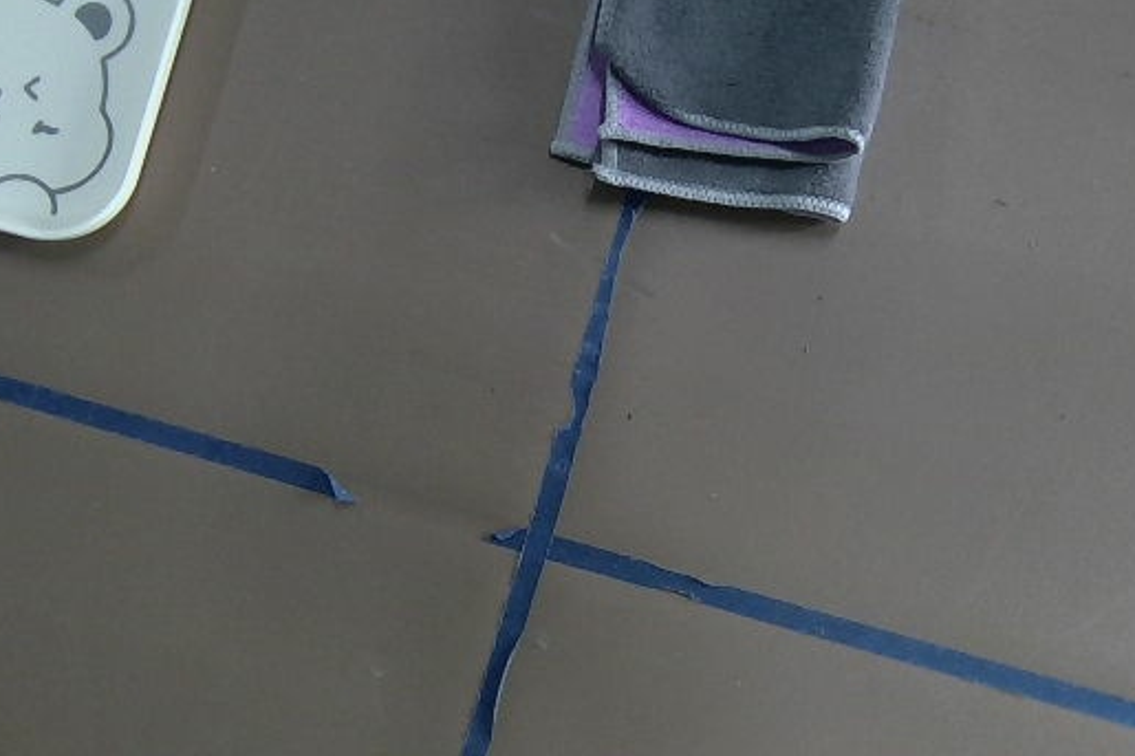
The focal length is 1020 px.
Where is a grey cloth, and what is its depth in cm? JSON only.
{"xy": [743, 12], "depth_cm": 40.1}
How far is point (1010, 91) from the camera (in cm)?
40.8
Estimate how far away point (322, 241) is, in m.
0.410
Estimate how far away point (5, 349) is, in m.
0.408
